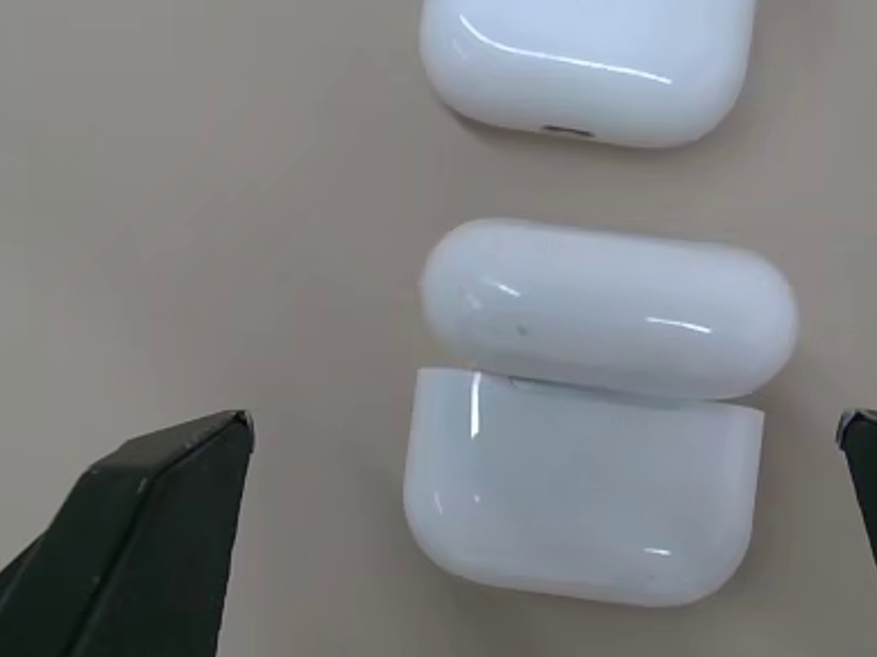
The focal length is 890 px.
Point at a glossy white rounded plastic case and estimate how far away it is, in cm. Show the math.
Location: (576, 21)
Edge pixels: (427, 0), (748, 48)
Size in pixels = √((748 - 427)² + (48 - 0)²) = 325 px
Physical size ≈ 4.5 cm
Depth = focal length · physical size / size in pixels = 890 · 4.5 / 325 = 12.3 cm
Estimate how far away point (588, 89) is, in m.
0.120
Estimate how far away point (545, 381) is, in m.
0.117
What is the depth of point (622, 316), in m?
0.107
